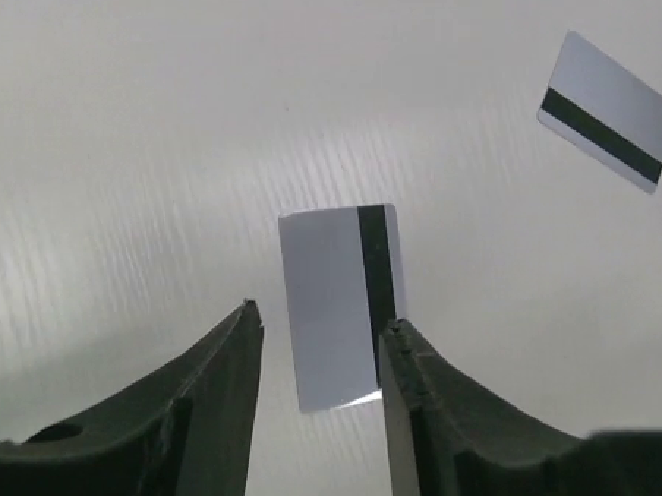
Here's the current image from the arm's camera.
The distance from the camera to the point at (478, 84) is 27 cm.
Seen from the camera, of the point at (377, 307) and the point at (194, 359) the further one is the point at (377, 307).
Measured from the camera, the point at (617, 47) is 30 cm away.
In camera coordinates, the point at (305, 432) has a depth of 24 cm.
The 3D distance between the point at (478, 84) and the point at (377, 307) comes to 12 cm.
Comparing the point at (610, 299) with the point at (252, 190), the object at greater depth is the point at (610, 299).
